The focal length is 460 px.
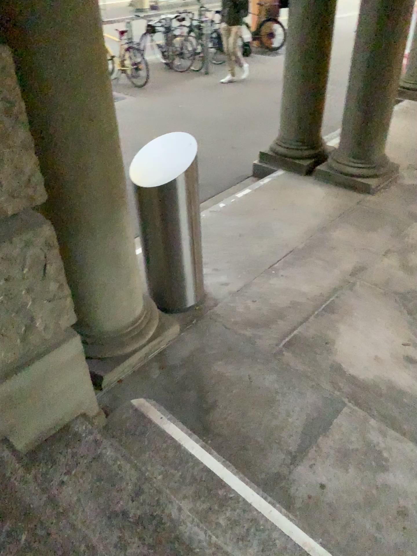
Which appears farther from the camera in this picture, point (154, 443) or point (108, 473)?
point (154, 443)

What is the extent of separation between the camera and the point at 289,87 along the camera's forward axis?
4.39 meters

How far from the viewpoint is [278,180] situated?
452 centimetres

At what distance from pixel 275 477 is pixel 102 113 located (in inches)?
68.5

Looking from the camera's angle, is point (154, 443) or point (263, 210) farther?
point (263, 210)

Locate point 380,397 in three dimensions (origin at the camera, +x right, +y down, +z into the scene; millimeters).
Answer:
(891, 648, 2377)

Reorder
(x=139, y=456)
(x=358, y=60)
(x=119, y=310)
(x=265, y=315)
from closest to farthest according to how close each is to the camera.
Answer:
(x=139, y=456) → (x=119, y=310) → (x=265, y=315) → (x=358, y=60)

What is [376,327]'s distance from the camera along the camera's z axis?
280 centimetres

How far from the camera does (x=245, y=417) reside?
231 centimetres

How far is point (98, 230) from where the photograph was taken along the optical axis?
7.04 ft

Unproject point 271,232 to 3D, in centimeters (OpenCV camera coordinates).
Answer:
(52, -32, 373)

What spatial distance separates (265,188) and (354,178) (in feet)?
2.71

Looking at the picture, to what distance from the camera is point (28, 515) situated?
146cm

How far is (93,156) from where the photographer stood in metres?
1.95

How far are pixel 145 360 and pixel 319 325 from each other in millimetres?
1075

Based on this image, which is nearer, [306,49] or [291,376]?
[291,376]

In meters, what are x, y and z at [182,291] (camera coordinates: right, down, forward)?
(-0.16, 0.12, 2.84)

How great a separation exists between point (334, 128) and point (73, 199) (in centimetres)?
297

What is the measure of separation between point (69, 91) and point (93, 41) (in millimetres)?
211

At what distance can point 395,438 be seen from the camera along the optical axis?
86.1 inches

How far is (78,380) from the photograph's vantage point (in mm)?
1896

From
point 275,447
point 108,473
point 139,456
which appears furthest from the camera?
point 275,447

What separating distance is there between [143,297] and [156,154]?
0.80 m
